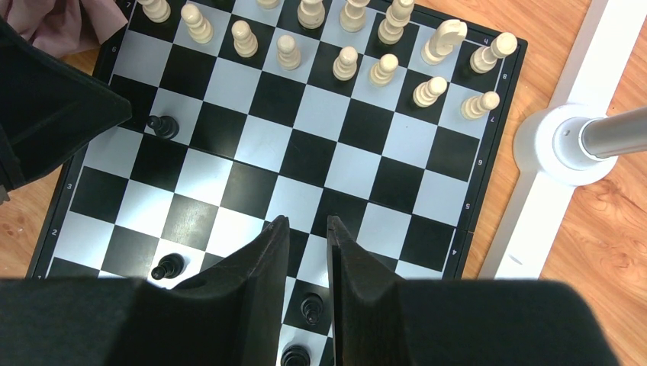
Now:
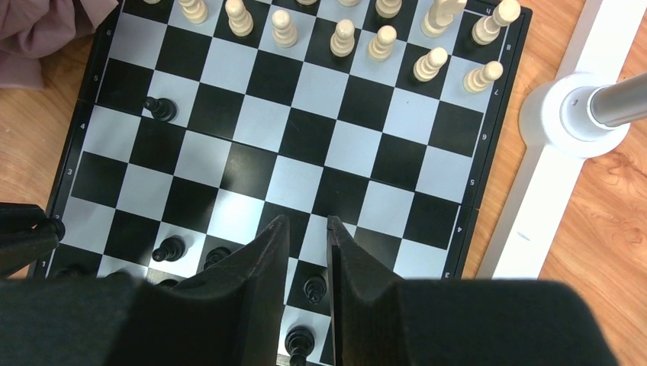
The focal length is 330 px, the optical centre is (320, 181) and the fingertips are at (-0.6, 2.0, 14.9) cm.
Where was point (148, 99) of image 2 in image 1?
[152, 117]
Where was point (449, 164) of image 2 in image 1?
[446, 188]
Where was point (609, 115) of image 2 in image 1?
[600, 147]
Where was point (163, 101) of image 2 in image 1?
[166, 118]
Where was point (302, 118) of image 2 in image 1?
[303, 139]
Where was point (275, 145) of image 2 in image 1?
[276, 165]
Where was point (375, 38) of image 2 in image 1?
[377, 64]
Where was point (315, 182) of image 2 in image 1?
[314, 203]
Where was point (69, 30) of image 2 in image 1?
[74, 42]
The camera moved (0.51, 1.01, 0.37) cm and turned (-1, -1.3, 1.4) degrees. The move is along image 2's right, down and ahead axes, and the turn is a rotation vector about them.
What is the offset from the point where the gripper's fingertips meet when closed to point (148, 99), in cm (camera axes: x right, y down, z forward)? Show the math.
In image 1: (152, 117)
Lens distortion: small
Without the rotation = (152, 117) rotated by (1, 1.3, -1.4) degrees = (159, 116)
Shift in y = 116 - 99 = 17 px
Pixels from centre = 116 - 181 = -65 px
Depth = (focal length * move down - pixels from centre * move ahead) / shift = (330 * 1.01 - (-65) * 0.37) / 17 = (333.3 - (-24.05)) / 17 = 357.35 / 17 = 21.0 cm
Right of the camera = (x - centre x) * depth / focal length = (148 - 320) * 21.0 / 330 = -10.9 cm
Down from the camera = (y - centre y) * depth / focal length = (99 - 181) * 21.0 / 330 = -5.2 cm
From the fingertips = (right, down, depth) - fingertips = (-10.9, -5.2, 21.0) - (-0.6, 2.0, 14.9) = (-10.3, -7.2, 6.1) cm
Between the fingers? no
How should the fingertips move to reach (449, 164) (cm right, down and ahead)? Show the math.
In image 1: (446, 188)
Lens distortion: small
Without the rotation = (446, 188) rotated by (1, 1.3, -1.4) degrees = (455, 179)
Shift in y = 179 - 164 = 15 px
Pixels from centre = 179 - 181 = -2 px
Depth = (focal length * move down - pixels from centre * move ahead) / shift = (330 * 1.01 - (-2) * 0.37) / 15 = (333.3 - (-0.74)) / 15 = 334.04 / 15 = 22.3 cm
Right of the camera = (x - centre x) * depth / focal length = (449 - 320) * 22.3 / 330 = 8.7 cm
Down from the camera = (y - centre y) * depth / focal length = (164 - 181) * 22.3 / 330 = -1.1 cm
From the fingertips = (right, down, depth) - fingertips = (8.7, -1.1, 22.3) - (-0.6, 2.0, 14.9) = (9.3, -3.1, 7.4) cm
Between the fingers? no
